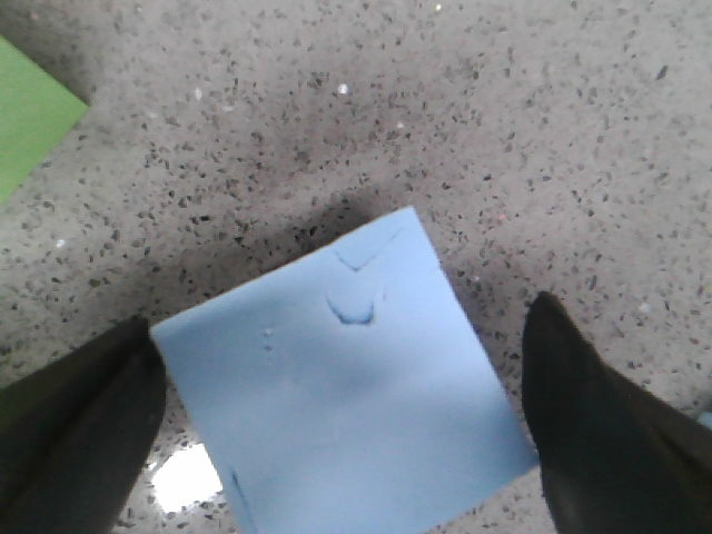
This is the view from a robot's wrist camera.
Question: What is the depth value of the spot at pixel (583, 379)? Give it in millimeters.
Answer: roughly 86 mm

Question: Find the distance between the spot at pixel (686, 52) and the camera. Give it in millimeters.
Answer: roughly 185 mm

Question: Who is nearer to the camera, the spot at pixel (96, 516) or the spot at pixel (605, 90)?
Answer: the spot at pixel (96, 516)

